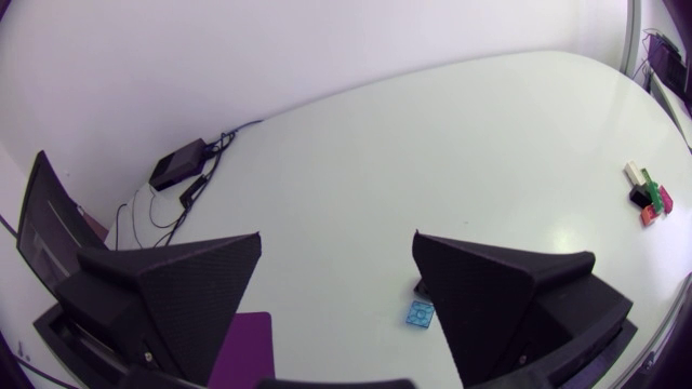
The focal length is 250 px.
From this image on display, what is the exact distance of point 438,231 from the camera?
0.34m

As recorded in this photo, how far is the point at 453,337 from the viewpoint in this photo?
0.221ft

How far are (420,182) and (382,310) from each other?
0.734 feet

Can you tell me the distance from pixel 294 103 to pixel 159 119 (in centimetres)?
48.1

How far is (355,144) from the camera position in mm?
526

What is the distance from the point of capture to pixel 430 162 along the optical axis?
1.407ft

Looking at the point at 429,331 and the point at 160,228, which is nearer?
the point at 429,331

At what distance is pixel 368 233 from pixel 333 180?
0.454ft

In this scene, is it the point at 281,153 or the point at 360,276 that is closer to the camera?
the point at 360,276

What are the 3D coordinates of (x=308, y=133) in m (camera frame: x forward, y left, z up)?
(0.607, 0.064, 0.106)

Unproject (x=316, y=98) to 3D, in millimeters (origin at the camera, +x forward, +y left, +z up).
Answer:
(705, 54, 228)

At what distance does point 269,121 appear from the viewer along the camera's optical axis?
0.72m

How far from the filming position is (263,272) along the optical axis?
0.40 metres

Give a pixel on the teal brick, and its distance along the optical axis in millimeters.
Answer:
[420,313], 261 millimeters

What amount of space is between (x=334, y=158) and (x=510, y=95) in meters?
0.47

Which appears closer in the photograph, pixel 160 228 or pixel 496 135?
pixel 496 135

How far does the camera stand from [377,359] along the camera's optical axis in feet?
0.83

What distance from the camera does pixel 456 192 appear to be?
0.37m
